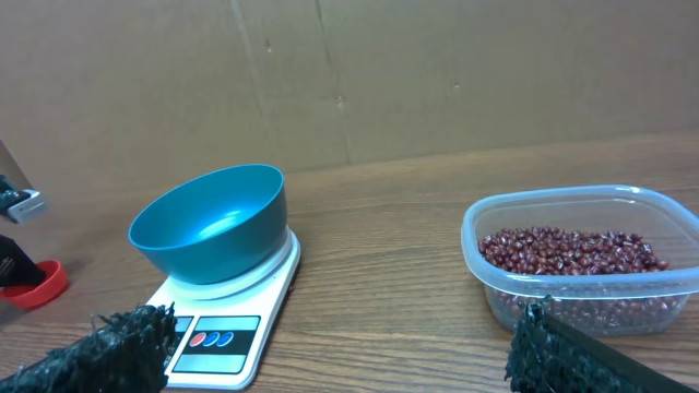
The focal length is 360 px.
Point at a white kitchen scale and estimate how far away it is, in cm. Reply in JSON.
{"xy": [226, 311], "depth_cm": 34.0}
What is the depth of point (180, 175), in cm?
72.8
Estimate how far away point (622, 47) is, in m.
0.48
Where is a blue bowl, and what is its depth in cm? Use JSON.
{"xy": [222, 239], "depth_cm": 31.6}
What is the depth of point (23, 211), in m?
0.44
